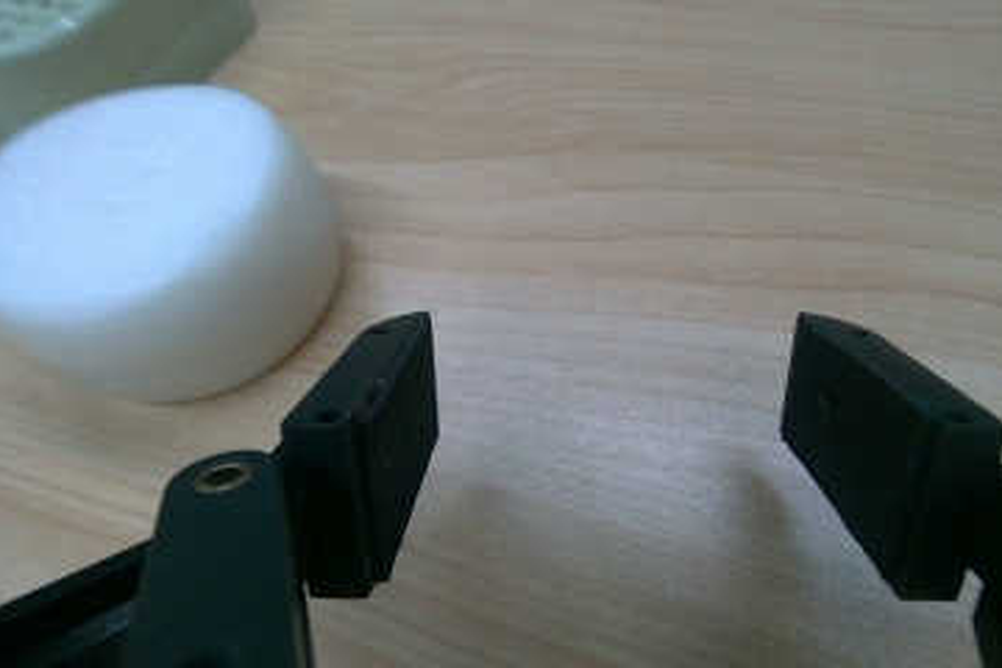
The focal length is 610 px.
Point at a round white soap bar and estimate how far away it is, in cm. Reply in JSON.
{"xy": [157, 235], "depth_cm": 10.6}
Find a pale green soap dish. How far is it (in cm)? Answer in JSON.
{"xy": [59, 48], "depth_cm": 15.1}
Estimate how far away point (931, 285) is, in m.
0.140
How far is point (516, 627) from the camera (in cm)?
10.5
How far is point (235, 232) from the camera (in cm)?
10.7
